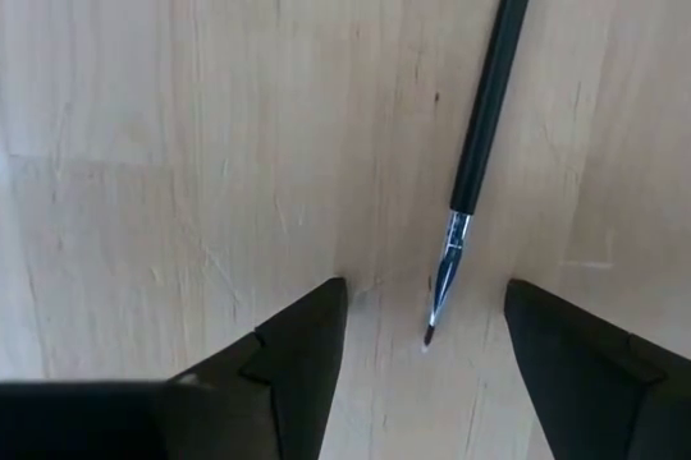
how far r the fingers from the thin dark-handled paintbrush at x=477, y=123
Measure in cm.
4.8
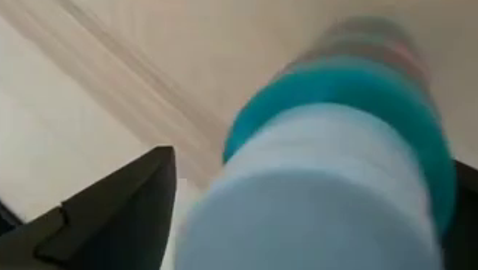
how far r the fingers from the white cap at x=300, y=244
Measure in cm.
5.4
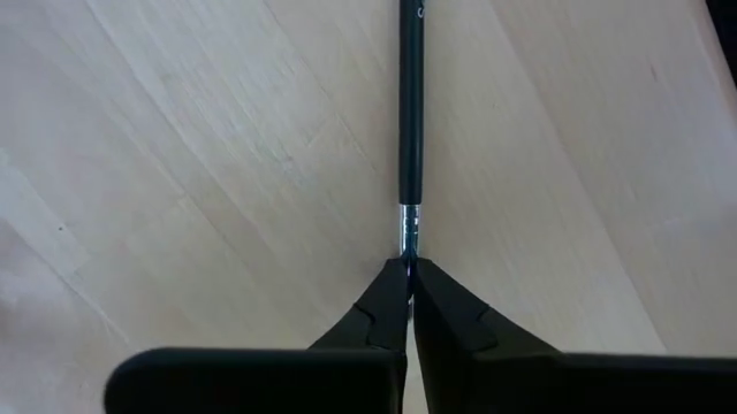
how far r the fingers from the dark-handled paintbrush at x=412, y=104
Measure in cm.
4.9
